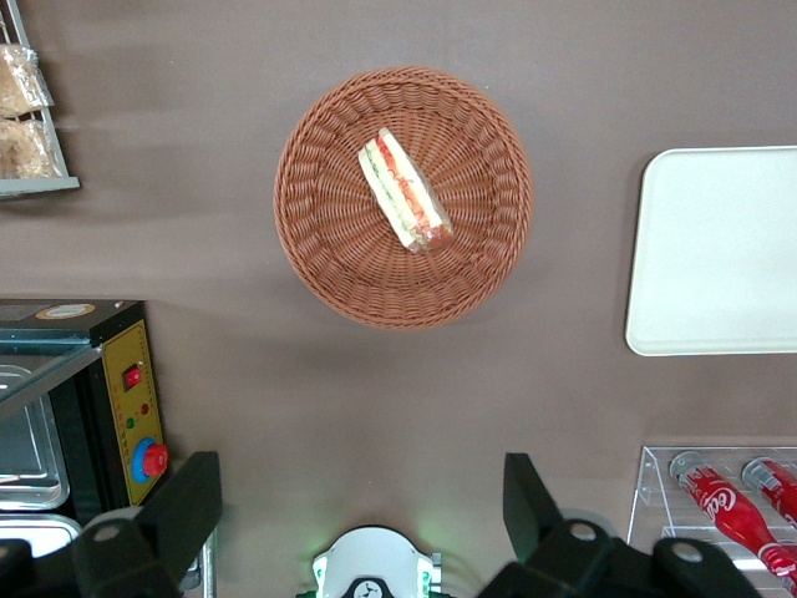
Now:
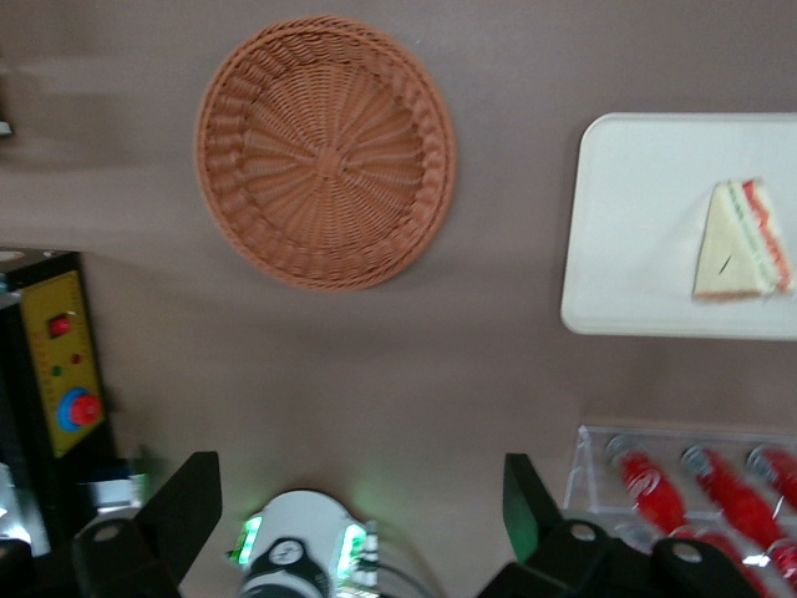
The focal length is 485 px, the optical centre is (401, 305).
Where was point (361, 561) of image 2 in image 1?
[431, 593]
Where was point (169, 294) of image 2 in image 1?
[236, 338]
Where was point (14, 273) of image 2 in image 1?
[95, 328]
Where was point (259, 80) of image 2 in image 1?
[335, 128]
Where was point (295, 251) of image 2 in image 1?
[369, 290]
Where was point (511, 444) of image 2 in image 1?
[576, 467]
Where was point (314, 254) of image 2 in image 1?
[387, 293]
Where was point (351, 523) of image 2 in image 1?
[419, 558]
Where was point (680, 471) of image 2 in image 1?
[745, 484]
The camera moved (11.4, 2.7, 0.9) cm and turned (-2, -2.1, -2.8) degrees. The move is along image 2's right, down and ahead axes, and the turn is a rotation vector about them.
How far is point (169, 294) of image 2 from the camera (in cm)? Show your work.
In image 1: (236, 338)
Lens distortion: small
Without the rotation = (236, 338) rotated by (2, 2.1, 2.8) degrees = (255, 313)
Parallax in x = 255 - 169 = 86 px
Pixels from centre = 255 - 401 = -146 px
Depth = (focal length * move right - pixels from centre * move ahead) / parallax = (485 * 11.4 - (-146) * 0.9) / 86 = (5529 - (-131.4)) / 86 = 5660.4 / 86 = 65.8 cm
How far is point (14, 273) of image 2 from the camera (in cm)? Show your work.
In image 1: (95, 328)
Lens distortion: small
Without the rotation = (95, 328) rotated by (2, 2.1, 2.8) degrees = (119, 297)
Parallax in x = 119 - 14 = 105 px
Pixels from centre = 119 - 401 = -282 px
Depth = (focal length * move right - pixels from centre * move ahead) / parallax = (485 * 11.4 - (-282) * 0.9) / 105 = (5529 - (-253.8)) / 105 = 5782.8 / 105 = 55.1 cm
